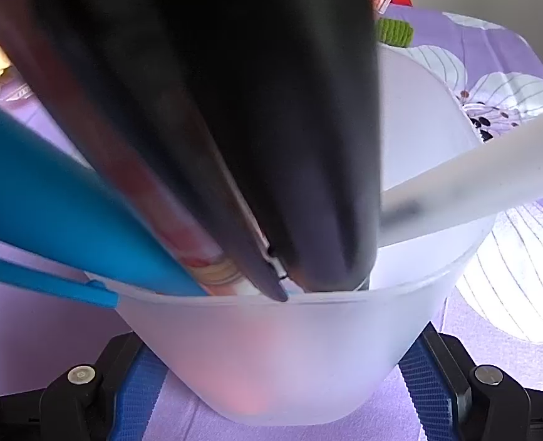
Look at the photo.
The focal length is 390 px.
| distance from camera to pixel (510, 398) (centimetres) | 6 |
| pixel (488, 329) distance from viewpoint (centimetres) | 13 |
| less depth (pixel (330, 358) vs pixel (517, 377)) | pixel (330, 358) |
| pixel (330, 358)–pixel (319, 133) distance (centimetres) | 5 |
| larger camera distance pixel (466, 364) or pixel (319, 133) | pixel (466, 364) |
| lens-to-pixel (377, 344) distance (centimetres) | 7 |
